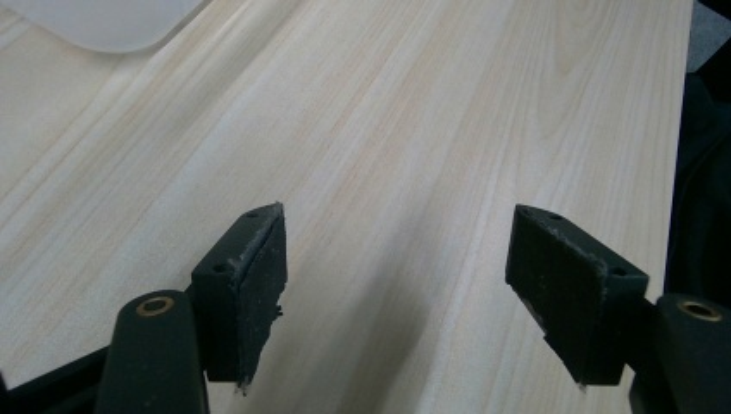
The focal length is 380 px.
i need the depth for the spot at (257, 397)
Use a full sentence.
Judging by eye, the spot at (257, 397) is 112 mm from the camera.
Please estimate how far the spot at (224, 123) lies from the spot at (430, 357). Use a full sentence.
The spot at (430, 357) lies at a distance from the spot at (224, 123) of about 111 mm.
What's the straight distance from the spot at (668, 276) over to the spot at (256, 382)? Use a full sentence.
The spot at (668, 276) and the spot at (256, 382) are 236 mm apart.
